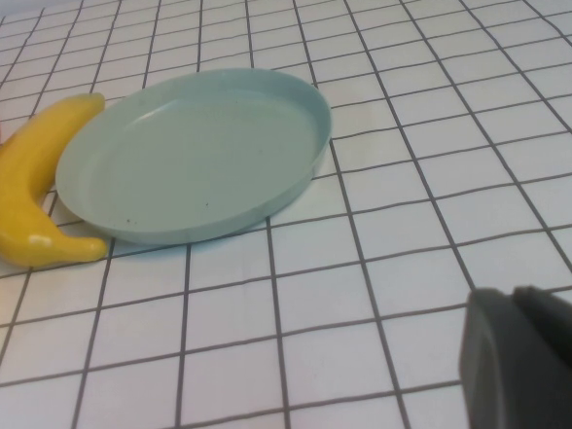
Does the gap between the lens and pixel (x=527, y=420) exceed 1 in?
Yes

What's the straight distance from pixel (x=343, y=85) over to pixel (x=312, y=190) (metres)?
0.136 m

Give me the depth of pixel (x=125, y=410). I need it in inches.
10.7 in

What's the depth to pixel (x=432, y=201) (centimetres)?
35.0 cm

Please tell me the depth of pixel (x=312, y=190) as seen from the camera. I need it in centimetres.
37.6 cm

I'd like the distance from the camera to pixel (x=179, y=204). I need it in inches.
15.0 in

